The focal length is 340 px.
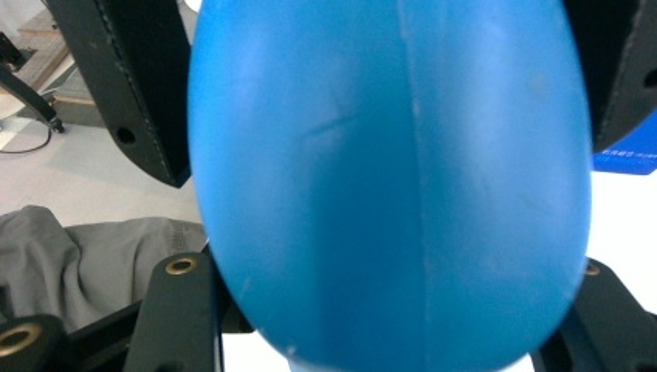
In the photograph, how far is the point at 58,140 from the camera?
1.236 metres

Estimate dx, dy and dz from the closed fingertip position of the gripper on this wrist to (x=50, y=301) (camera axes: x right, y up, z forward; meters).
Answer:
(-0.276, -0.102, 0.209)

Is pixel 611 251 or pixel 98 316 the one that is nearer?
pixel 611 251

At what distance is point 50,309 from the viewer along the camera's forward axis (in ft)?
1.059

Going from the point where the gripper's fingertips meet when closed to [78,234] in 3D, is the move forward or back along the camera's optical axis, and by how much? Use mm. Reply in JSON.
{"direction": "forward", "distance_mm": 282}

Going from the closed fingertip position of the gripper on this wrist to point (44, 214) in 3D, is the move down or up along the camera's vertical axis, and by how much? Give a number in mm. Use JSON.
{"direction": "down", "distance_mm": 23}

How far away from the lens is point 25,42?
61.44 inches

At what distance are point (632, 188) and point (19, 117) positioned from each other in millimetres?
1820

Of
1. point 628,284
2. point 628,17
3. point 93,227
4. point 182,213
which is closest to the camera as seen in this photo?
point 628,17

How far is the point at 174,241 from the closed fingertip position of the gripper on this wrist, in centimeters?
32.0

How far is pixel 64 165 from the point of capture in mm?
1168

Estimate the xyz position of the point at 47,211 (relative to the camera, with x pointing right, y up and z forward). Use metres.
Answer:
(-0.321, -0.028, 0.383)

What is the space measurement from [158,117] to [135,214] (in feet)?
3.754

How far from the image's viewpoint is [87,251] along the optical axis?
0.361m

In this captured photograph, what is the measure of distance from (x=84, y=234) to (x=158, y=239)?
0.105 metres

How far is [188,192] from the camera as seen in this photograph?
1094 mm

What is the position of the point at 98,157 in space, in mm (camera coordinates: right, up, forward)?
(-813, 105, 1187)

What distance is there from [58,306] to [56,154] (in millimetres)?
1154

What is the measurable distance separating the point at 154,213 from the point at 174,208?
0.061 m

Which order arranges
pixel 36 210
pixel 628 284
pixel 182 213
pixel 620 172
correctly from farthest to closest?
pixel 182 213, pixel 36 210, pixel 620 172, pixel 628 284

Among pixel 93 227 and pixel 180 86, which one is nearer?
pixel 180 86

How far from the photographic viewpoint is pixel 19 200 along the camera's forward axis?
3.572 feet

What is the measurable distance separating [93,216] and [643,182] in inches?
49.74

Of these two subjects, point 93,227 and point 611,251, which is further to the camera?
point 93,227

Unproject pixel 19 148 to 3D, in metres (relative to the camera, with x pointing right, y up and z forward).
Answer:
(-1.125, 0.142, 1.221)

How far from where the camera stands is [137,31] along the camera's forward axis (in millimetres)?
54

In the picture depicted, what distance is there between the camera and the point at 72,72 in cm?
145.6
